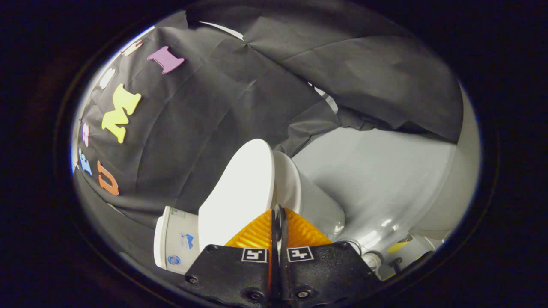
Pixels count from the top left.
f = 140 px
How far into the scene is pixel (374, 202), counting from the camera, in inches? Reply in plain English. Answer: The camera sees pixel (374, 202) at a depth of 16.5in.
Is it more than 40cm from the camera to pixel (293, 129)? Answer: yes
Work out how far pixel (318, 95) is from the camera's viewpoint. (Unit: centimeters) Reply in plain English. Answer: Along the camera's viewing axis, pixel (318, 95) is 78.1cm out.
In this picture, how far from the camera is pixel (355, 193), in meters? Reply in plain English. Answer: The distance between the lens and pixel (355, 193) is 0.514m.
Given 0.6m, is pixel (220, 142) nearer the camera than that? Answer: no
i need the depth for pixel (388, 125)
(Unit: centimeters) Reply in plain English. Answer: From the lens, pixel (388, 125) is about 46.3cm away.
